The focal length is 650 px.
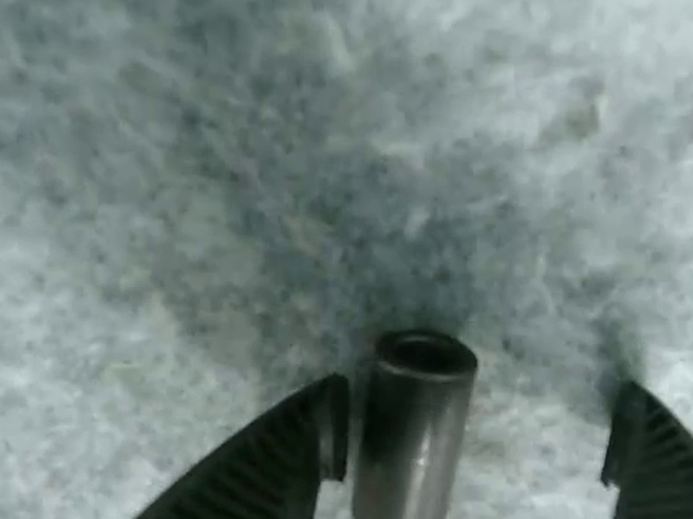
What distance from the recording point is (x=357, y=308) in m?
0.12

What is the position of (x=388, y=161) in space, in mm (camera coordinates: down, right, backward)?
(-17, 7, -109)

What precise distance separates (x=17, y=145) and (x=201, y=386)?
53mm

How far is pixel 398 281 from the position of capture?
116mm

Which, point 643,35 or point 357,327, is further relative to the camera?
point 357,327

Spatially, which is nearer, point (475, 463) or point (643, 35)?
point (643, 35)

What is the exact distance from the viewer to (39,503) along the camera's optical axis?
14.1 centimetres

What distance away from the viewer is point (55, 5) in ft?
0.35

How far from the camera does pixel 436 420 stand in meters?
0.11

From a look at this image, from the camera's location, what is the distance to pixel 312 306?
0.12 meters

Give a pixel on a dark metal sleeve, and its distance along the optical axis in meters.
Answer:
(413, 433), 0.111 meters

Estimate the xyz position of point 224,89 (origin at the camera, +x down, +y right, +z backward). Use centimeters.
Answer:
(-2.8, -2.0, -10.9)

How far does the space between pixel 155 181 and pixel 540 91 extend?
0.07 meters

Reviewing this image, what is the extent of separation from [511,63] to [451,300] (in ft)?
0.14

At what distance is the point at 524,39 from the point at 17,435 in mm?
122

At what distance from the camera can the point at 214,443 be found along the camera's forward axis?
13.1cm

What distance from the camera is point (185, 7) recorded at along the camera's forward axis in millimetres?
105
